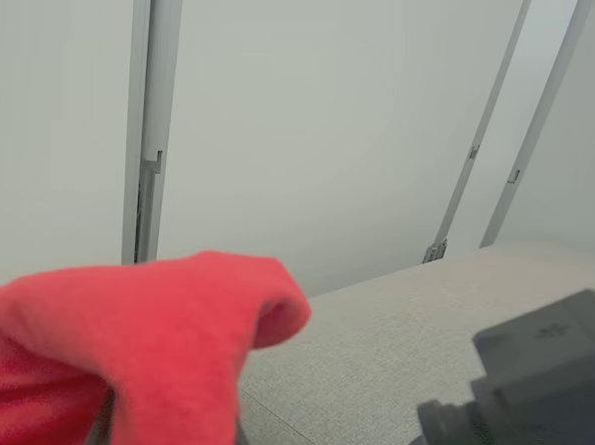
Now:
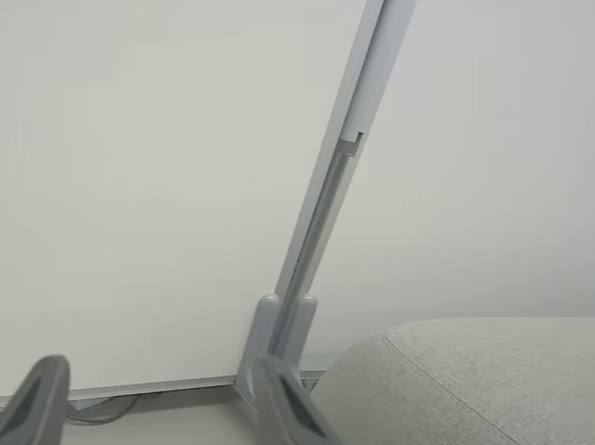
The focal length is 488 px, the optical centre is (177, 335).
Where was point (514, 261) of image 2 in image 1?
[331, 227]
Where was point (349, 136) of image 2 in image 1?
[150, 156]
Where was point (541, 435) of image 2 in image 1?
[323, 426]
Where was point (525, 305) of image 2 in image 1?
[350, 259]
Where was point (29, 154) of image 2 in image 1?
out of view
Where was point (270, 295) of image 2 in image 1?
hidden
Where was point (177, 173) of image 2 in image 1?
out of view
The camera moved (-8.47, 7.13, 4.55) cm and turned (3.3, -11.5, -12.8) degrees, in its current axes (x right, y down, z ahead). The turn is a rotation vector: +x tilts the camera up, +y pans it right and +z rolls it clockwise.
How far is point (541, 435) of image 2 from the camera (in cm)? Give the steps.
Same point in image 1: (323, 426)
Lens distortion: too large to triangulate
Depth ≈ 37.5 cm
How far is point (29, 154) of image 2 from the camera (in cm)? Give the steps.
Same point in image 1: out of view, so can't triangulate
Depth ≈ 54.9 cm
